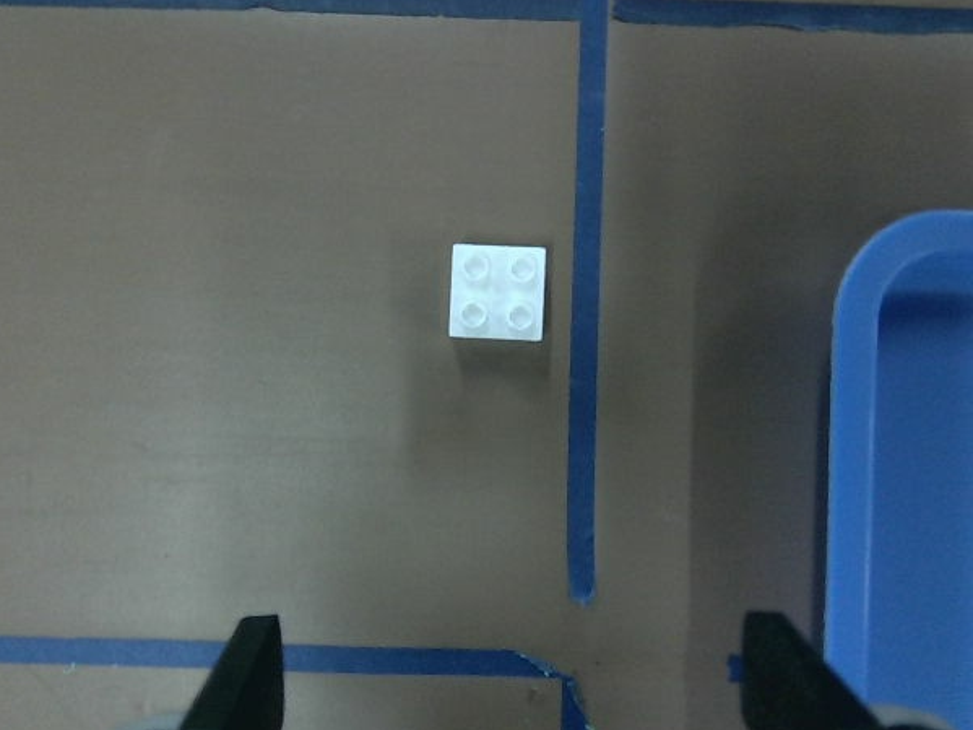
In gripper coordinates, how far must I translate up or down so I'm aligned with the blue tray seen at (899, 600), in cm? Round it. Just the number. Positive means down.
5
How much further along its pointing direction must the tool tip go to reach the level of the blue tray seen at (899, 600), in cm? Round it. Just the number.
11
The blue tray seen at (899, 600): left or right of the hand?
right
